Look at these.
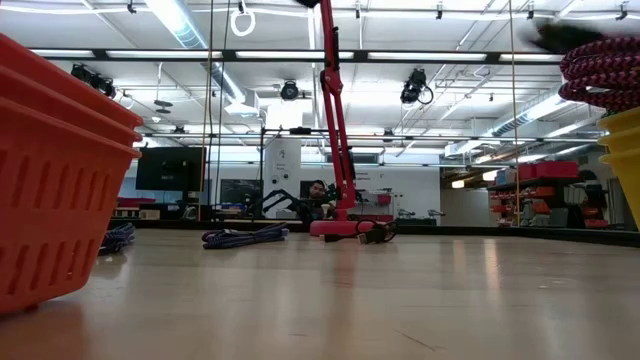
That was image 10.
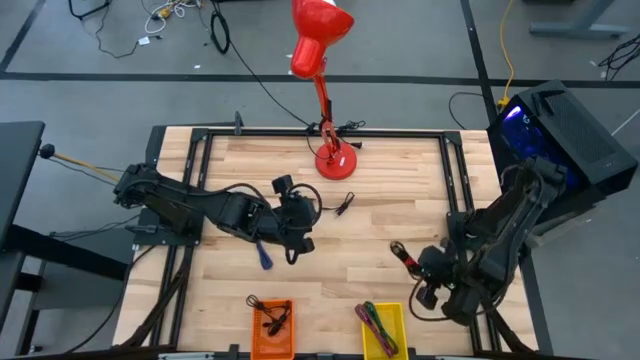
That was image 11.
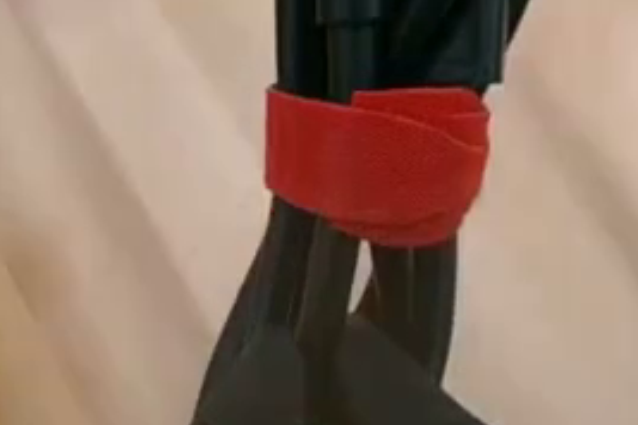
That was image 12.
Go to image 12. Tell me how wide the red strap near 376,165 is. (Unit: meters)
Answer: 0.020
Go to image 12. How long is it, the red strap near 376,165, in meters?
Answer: 0.029
